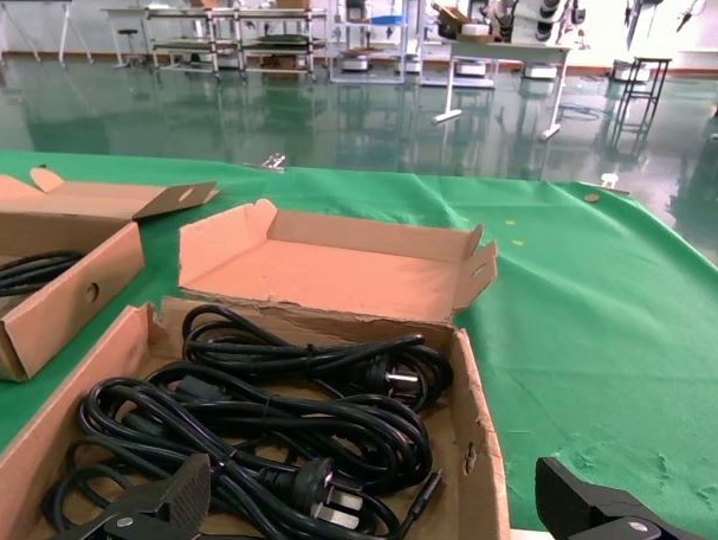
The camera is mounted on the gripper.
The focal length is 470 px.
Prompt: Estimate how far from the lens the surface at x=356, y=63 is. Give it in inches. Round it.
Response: 188 in

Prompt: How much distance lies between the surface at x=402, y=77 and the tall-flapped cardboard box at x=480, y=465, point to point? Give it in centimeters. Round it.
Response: 486 cm

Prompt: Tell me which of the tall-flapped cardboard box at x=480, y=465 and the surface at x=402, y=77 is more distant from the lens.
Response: the surface at x=402, y=77

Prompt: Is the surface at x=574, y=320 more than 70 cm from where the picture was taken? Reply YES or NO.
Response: NO

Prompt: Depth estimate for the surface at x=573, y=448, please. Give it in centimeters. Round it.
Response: 30 cm

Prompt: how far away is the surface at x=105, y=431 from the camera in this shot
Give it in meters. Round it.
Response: 0.26 m

